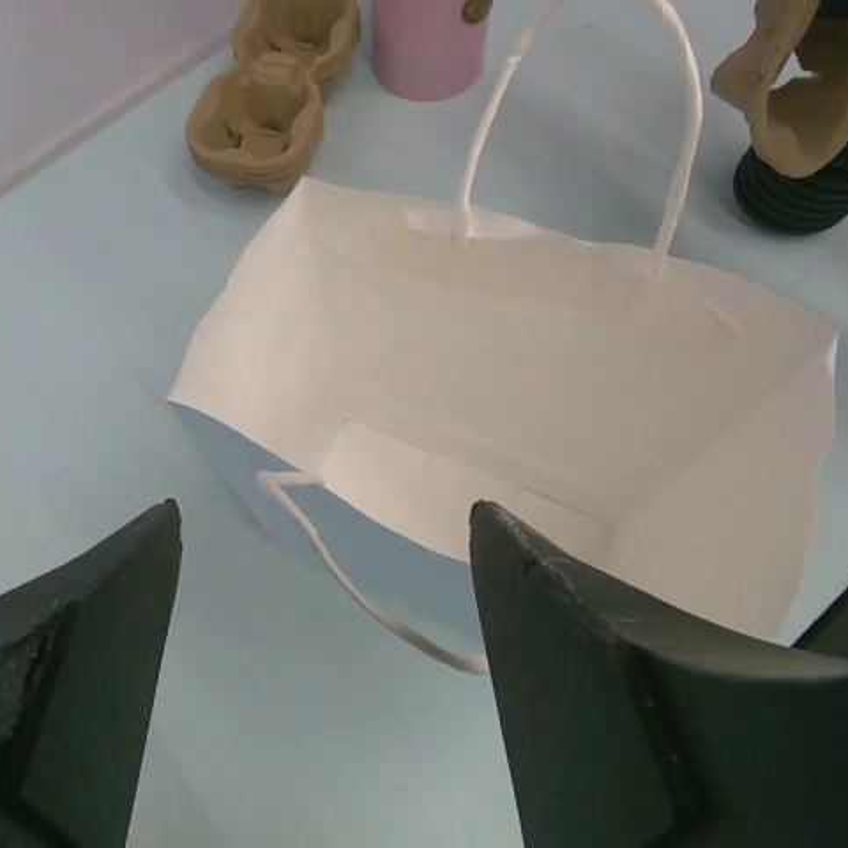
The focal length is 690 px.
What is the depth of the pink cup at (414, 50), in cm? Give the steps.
Real size ≈ 9.7 cm
Endpoints: (373, 50), (483, 50)
Apparent size = 483 - 373 = 110 px
Depth = focal length * real size / apparent size = 690 * 9.7 / 110 = 60.8 cm
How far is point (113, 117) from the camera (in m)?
0.674
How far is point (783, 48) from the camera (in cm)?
33.1
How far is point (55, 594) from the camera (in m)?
0.092
